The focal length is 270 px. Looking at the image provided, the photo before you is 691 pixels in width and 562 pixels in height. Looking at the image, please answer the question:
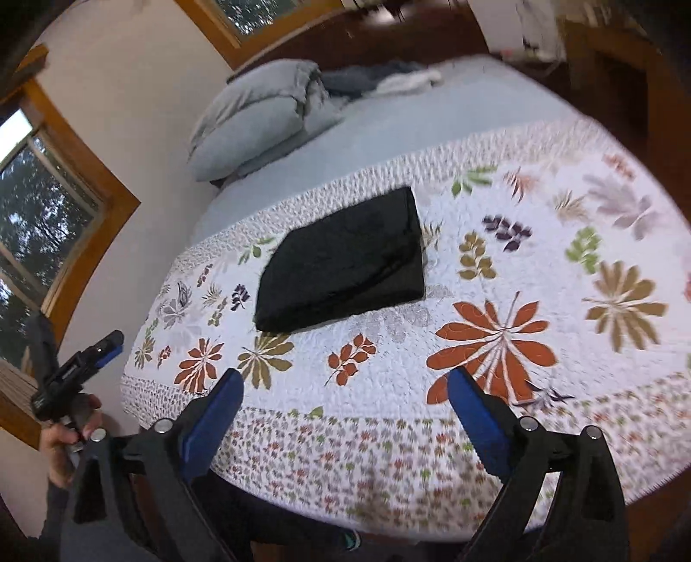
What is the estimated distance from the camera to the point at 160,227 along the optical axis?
146.9cm

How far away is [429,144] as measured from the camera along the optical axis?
629mm

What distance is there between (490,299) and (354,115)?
1.114 metres

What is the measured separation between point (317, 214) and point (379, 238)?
0.347 metres

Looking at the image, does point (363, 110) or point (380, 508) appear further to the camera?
point (363, 110)

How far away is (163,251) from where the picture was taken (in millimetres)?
1483

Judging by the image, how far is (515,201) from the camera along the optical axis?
393 mm

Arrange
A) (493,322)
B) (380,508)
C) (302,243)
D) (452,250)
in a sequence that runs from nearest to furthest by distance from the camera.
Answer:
(380,508), (493,322), (452,250), (302,243)

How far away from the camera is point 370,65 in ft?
3.721

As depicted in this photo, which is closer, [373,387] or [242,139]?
[373,387]

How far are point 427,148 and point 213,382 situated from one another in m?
0.788

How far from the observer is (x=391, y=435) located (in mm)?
300

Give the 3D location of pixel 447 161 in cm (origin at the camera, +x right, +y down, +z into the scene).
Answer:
(24.7, -31.8, 55.0)

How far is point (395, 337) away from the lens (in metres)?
0.375

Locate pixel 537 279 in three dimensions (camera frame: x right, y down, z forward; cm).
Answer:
(27.6, -2.0, 30.6)

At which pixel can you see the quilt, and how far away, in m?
(518, 267), 0.333 m

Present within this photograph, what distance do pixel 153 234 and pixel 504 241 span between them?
1891mm

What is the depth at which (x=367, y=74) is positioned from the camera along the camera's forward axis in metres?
1.048
